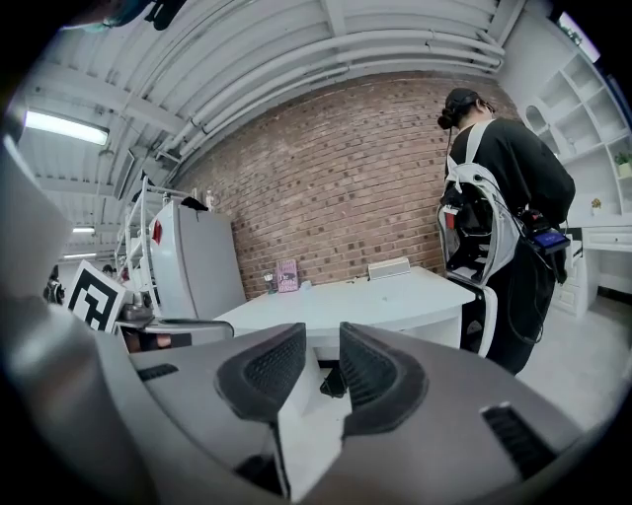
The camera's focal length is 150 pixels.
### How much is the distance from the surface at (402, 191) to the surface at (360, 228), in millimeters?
It's about 398 mm.

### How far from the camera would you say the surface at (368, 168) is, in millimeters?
Approximately 976 mm.

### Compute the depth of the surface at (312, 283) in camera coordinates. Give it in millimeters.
1127 mm from the camera.

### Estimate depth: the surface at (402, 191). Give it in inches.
I'd estimate 36.5 in.

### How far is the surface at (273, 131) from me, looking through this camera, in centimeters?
Depth: 115.9 cm.

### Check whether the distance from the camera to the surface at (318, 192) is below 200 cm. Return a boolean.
True

